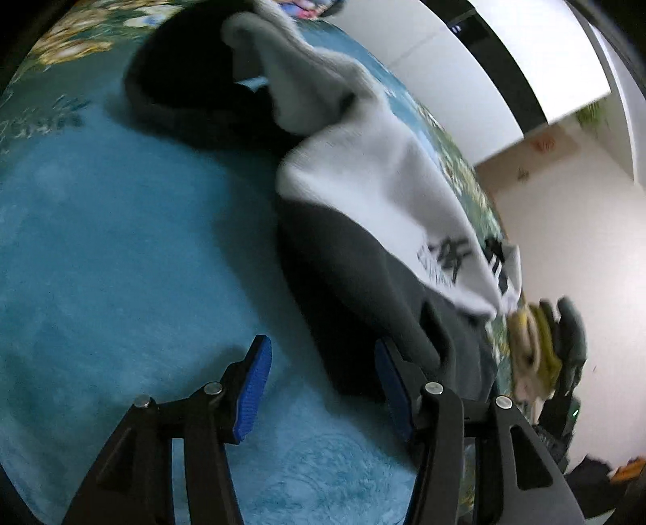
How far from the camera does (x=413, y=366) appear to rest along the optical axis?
0.301 ft

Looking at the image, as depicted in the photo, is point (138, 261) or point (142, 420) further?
point (138, 261)

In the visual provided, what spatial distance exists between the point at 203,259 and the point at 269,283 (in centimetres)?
4.5

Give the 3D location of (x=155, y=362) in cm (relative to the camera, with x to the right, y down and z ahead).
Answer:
(-8.5, 4.4, 10.0)

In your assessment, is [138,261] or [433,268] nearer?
[138,261]

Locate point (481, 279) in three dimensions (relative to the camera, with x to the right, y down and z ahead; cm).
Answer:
(19.3, 0.4, 25.5)

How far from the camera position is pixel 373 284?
128mm

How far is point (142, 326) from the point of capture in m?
0.102

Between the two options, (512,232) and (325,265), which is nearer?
(325,265)

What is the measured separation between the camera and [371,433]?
0.155m

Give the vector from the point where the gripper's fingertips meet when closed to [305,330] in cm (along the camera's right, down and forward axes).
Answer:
(-1.0, 0.0, 2.8)

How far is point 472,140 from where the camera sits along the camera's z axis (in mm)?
1440

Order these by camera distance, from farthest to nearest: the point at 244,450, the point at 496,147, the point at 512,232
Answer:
the point at 512,232 > the point at 496,147 > the point at 244,450

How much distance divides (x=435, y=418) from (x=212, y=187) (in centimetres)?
18.3

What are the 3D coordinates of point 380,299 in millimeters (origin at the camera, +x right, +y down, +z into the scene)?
(31, 12, 127)

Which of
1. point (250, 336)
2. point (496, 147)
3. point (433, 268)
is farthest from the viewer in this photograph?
point (496, 147)

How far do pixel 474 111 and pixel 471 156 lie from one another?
1.290 ft

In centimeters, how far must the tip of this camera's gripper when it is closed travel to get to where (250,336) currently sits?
4.2

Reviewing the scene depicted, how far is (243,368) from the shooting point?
0.091 m

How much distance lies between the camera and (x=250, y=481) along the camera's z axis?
0.097 metres

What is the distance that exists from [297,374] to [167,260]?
103 mm

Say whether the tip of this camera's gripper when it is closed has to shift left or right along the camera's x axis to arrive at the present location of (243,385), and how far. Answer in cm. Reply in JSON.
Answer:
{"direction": "left", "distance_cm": 2.8}

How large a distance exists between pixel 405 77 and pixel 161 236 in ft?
6.023

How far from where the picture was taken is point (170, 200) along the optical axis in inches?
5.27

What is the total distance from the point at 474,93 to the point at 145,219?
1.997 m

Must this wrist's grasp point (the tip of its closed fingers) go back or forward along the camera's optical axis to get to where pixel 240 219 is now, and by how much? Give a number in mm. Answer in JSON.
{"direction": "forward", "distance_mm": 31}

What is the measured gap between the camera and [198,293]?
0.129m
